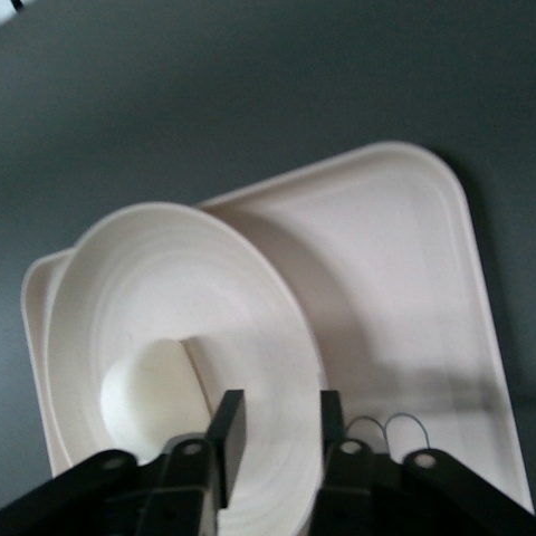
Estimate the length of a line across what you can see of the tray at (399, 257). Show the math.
Actual span ≈ 16.7 cm
Opposite edges: (309, 166), (526, 477)
Span in the image = sqrt((526 - 309)^2 + (477 - 166)^2) = 379 px
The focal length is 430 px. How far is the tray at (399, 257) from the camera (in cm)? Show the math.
Distance from the camera = focal length * actual span / span in the image = 430 * 16.7 / 379 = 18.9 cm
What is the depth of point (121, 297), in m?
0.27
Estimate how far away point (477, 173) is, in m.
0.18
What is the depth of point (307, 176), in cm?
21.1
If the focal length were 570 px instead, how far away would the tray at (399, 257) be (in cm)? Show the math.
Distance from the camera = focal length * actual span / span in the image = 570 * 16.7 / 379 = 25.1 cm
